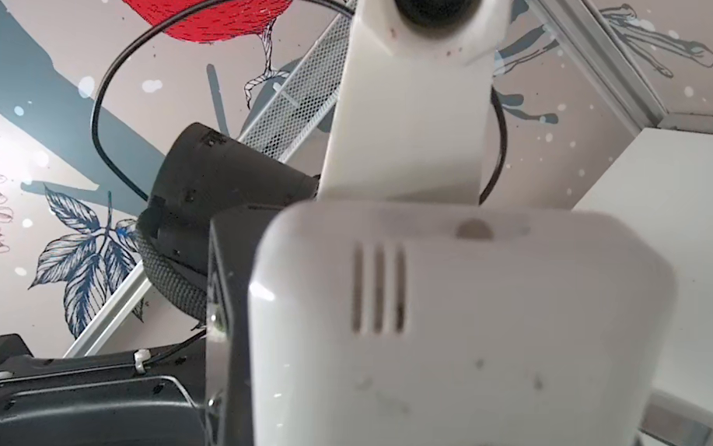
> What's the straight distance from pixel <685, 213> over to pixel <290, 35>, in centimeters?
48.6 centimetres
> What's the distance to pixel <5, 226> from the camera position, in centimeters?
71.2 centimetres
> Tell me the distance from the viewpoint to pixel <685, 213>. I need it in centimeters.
48.8 centimetres
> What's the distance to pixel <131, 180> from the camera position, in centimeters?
70.5 centimetres
